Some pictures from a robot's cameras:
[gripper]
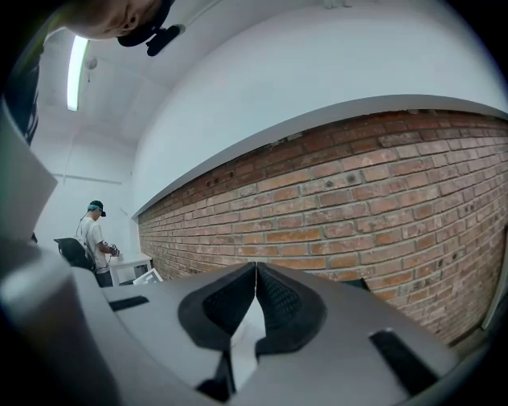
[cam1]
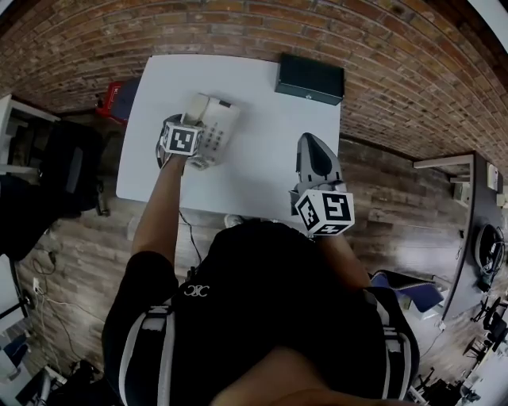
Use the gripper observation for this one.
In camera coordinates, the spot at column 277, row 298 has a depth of 74 millimetres.
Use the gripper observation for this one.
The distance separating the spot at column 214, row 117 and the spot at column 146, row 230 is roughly 1935 millimetres.
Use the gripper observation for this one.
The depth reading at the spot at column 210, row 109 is 602 millimetres.
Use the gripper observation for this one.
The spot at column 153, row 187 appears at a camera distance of 976 millimetres.
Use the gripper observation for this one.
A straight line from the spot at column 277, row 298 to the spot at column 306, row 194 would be 442 millimetres long.
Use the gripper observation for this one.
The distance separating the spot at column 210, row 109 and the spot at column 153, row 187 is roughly 892 millimetres.
